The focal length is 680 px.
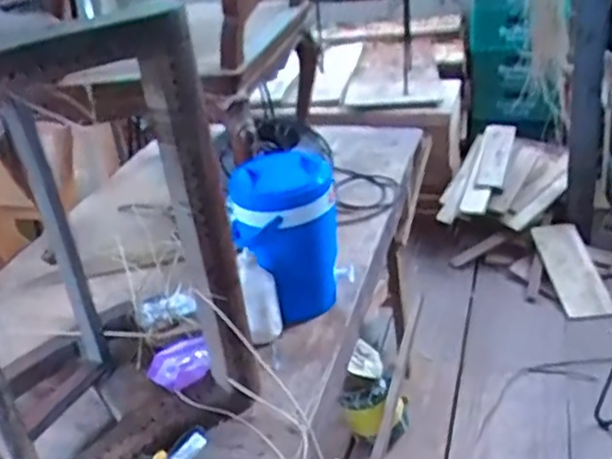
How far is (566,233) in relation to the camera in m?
2.050

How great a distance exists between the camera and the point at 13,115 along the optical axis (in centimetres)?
88.9

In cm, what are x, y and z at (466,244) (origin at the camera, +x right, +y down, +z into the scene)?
(54.4, 5.0, 231.5)

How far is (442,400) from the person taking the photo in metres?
1.850

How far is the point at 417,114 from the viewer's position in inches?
97.53

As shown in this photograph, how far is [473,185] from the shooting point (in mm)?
2300

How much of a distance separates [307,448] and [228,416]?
12.1cm

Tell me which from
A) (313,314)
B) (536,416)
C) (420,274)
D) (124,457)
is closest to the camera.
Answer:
(124,457)

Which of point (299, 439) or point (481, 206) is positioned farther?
point (481, 206)

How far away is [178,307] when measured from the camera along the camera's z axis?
1212 millimetres

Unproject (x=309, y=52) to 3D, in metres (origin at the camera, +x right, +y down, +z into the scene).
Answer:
(0.008, -0.421, 1.618)

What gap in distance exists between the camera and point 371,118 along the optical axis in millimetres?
2449

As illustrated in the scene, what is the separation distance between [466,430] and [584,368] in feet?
1.227

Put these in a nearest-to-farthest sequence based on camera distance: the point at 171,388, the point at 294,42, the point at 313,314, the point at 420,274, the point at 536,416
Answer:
the point at 171,388 < the point at 313,314 < the point at 294,42 < the point at 536,416 < the point at 420,274

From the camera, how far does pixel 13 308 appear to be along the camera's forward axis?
53.50 inches

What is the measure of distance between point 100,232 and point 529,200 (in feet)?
4.703

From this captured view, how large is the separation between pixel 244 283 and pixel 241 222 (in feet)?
0.319

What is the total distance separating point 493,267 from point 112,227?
123.0cm

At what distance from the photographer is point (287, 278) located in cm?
113.9

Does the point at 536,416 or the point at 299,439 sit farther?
the point at 536,416

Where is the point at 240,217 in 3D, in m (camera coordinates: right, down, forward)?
(-0.105, -0.019, 1.089)

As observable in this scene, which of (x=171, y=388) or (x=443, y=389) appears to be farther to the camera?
(x=443, y=389)

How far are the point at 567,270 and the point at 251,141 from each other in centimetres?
124.6
